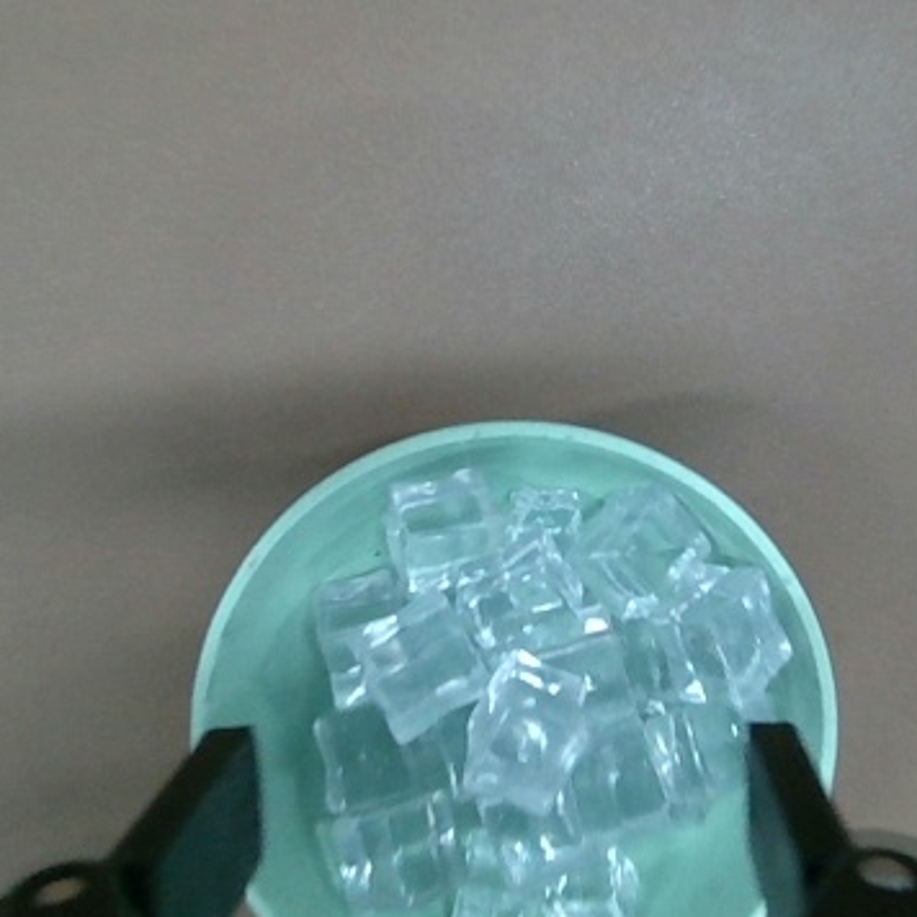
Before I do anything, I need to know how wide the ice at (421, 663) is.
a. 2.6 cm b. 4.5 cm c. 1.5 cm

a

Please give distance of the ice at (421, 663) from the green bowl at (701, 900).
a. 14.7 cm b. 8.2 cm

b

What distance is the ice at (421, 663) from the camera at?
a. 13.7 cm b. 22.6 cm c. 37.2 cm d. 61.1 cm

b

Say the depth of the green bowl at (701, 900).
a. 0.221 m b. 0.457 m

a

